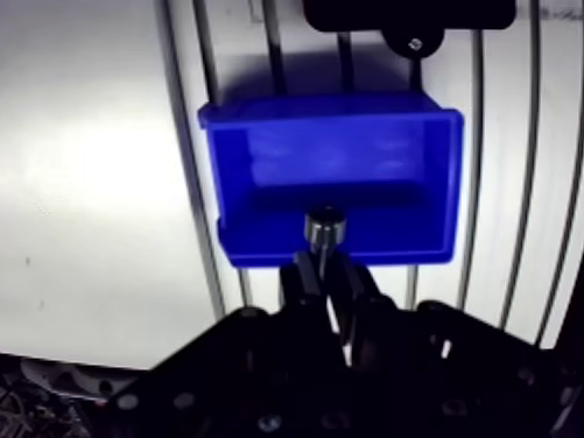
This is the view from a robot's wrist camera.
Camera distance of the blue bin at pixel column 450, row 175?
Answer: I'd estimate 26.8 cm.
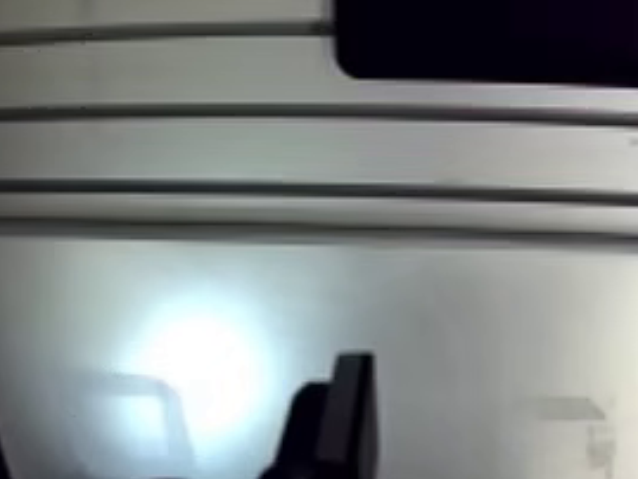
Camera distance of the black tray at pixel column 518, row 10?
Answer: I'd estimate 48.1 cm.
